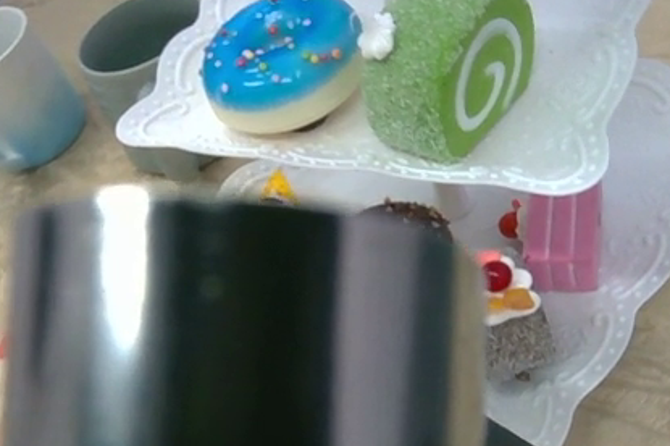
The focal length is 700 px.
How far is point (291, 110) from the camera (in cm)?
25.7
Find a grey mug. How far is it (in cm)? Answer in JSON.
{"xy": [126, 39], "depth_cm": 48.3}
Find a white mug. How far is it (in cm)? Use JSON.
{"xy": [12, 120], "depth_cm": 49.4}
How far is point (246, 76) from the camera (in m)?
0.258
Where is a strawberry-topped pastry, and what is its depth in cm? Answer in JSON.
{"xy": [520, 348], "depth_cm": 29.4}
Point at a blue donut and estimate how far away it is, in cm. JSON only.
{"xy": [283, 49], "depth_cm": 25.8}
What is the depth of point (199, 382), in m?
0.059
